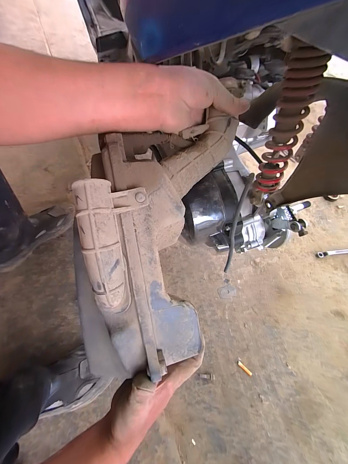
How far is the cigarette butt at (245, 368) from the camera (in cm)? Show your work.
Endpoints: (237, 361), (251, 376)
Physical span ≈ 5.2 cm
Apparent span = sqrt((251 - 237)^2 + (376 - 361)^2) = 21 px
Focal length ≈ 200 px
Distance = focal length * physical span / apparent span = 200 * 5.2 / 21 = 49.5 cm
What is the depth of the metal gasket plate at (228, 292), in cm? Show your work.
Endpoints: (217, 291), (236, 291)
Physical span ≈ 5.6 cm
Apparent span = 236 - 217 = 19 px
Distance = focal length * physical span / apparent span = 200 * 5.6 / 19 = 58.9 cm
